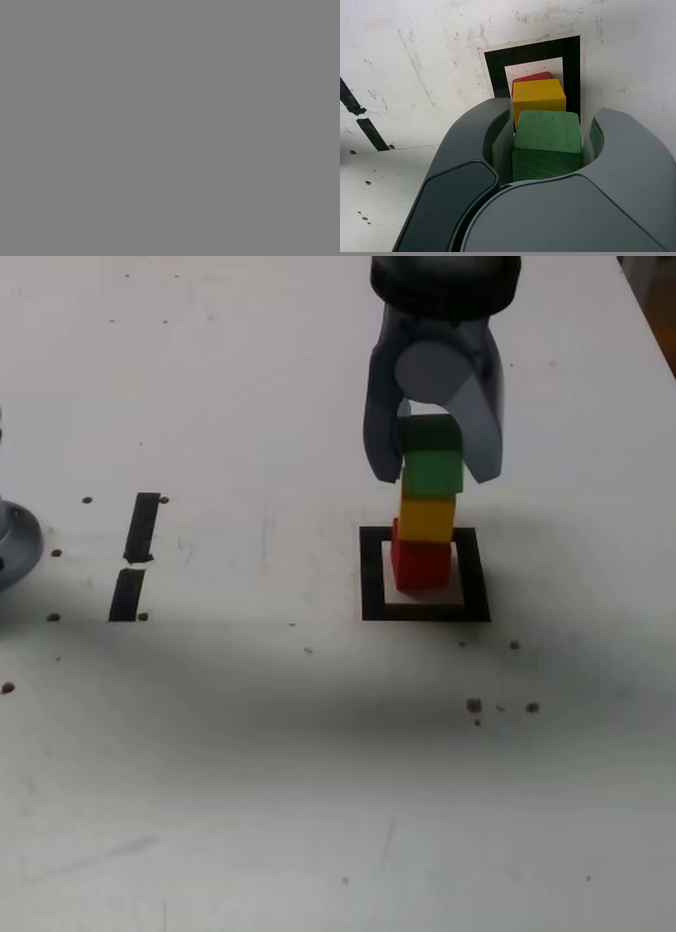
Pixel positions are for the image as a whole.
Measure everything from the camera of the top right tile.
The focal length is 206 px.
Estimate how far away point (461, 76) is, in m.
0.229
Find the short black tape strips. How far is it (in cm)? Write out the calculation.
Pixel: (361, 123)
Opposite edges: (361, 119), (383, 150)
Size in the image = √((383 - 361)² + (150 - 119)²) = 38 px
True size ≈ 5.4 cm
Depth = focal length × true size / size in the image = 206 × 5.4 / 38 = 29.3 cm
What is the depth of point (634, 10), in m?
0.187
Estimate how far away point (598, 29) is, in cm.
19.6
